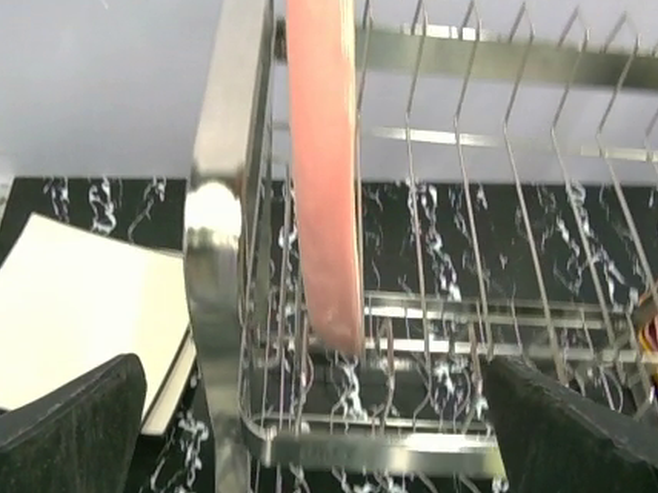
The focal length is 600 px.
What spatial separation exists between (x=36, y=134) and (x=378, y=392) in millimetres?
486

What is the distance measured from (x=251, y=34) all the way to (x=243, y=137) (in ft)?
0.208

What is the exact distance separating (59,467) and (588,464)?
8.4cm

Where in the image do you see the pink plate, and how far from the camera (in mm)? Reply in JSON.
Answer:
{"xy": [323, 119], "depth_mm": 143}

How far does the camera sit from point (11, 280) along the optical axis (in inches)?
24.16

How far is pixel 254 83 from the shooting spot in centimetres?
23.7

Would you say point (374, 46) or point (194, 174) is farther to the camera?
point (374, 46)

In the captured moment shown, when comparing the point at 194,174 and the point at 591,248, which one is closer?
the point at 194,174

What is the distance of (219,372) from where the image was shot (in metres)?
0.253

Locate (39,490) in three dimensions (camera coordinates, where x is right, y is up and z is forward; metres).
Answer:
(-0.043, -0.036, 0.086)

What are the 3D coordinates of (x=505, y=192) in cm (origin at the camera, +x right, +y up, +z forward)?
(23.3, 7.0, 80.0)

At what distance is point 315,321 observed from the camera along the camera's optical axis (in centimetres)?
18.7

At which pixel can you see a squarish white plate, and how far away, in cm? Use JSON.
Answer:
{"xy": [65, 311], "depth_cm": 60.2}

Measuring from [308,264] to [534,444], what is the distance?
0.259 ft

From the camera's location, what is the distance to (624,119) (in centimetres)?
73.8

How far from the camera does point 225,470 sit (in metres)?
0.317

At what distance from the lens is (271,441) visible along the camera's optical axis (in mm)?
199

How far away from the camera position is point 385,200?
2.535 feet

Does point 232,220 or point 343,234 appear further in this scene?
point 232,220
